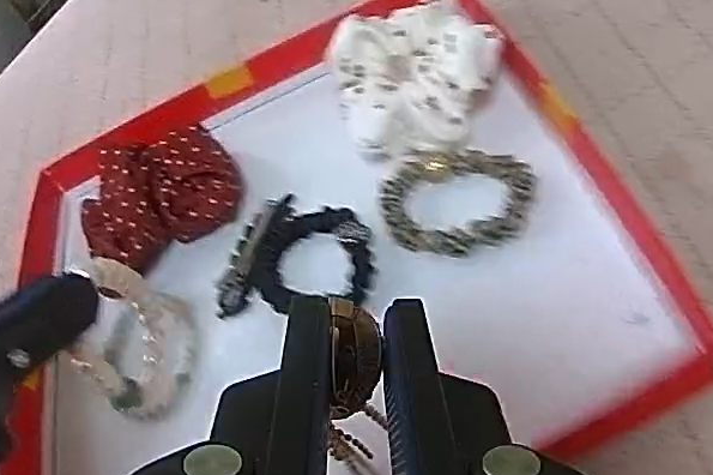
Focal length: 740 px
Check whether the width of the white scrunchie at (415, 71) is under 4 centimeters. no
